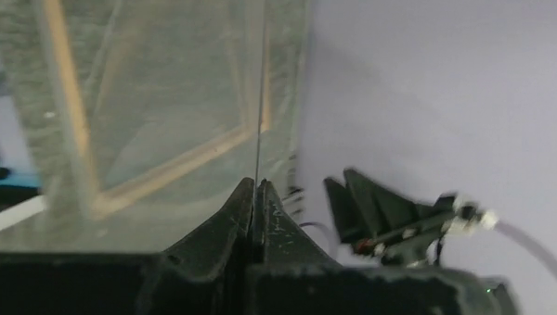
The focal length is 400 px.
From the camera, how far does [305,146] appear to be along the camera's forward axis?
0.875m

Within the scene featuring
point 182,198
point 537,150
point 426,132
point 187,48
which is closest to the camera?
point 187,48

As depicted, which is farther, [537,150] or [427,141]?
[427,141]

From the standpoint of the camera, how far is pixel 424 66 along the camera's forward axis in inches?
27.80

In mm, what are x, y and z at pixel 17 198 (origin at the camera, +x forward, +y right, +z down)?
(386, -254, 40)

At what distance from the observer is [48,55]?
38.3 cm

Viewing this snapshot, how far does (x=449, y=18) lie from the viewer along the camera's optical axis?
668 mm

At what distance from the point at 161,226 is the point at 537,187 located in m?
0.593

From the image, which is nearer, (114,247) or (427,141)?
(114,247)

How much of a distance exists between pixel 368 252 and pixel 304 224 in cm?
48.1

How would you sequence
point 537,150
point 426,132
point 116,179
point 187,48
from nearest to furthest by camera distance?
point 116,179
point 187,48
point 537,150
point 426,132

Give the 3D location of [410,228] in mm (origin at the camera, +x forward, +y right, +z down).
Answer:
(417, 136, 73)

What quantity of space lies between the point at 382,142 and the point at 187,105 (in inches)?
15.69

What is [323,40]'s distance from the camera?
31.56 inches

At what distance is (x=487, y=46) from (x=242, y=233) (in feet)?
2.240

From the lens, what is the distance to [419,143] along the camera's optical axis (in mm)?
739

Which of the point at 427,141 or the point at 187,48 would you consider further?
the point at 427,141

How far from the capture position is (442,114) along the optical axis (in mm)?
706

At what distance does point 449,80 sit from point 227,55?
1.260 feet

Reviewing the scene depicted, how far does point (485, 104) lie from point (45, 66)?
638 mm

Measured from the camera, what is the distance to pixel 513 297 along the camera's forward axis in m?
0.398

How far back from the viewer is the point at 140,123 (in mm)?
495

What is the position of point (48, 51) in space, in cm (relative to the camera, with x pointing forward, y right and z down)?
(38.2, -22.4, -10.4)
